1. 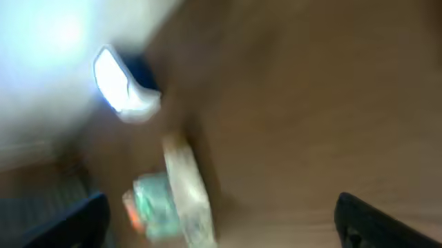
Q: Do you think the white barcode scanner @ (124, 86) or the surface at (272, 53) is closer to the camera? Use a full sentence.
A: Between the white barcode scanner @ (124, 86) and the surface at (272, 53), the lens is nearest to the surface at (272, 53).
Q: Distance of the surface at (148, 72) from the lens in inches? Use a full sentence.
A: Seen from the camera, the surface at (148, 72) lies at a depth of 18 inches.
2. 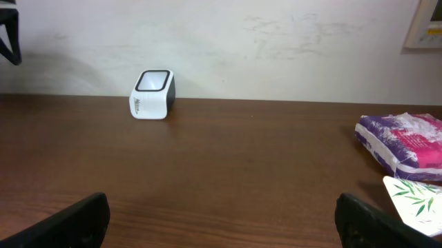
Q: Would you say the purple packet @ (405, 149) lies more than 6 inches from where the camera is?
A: Yes
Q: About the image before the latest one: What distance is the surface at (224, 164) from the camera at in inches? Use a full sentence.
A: The surface at (224, 164) appears at a camera distance of 15 inches.
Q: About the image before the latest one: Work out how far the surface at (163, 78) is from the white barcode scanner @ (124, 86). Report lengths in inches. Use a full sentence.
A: The estimated distance from the white barcode scanner @ (124, 86) to the surface at (163, 78) is 3 inches.
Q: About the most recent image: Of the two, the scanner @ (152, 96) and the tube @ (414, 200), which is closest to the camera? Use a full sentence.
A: Between the scanner @ (152, 96) and the tube @ (414, 200), the one that comes first in depth is the tube.
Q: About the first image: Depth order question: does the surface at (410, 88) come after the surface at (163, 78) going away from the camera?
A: No
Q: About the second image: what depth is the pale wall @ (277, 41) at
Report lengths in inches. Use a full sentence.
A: The pale wall @ (277, 41) has a depth from the camera of 21 inches.
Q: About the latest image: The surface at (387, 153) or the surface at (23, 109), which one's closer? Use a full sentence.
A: Between the surface at (23, 109) and the surface at (387, 153), the one that comes first in depth is the surface at (387, 153).
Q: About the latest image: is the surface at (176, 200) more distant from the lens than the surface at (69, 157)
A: No
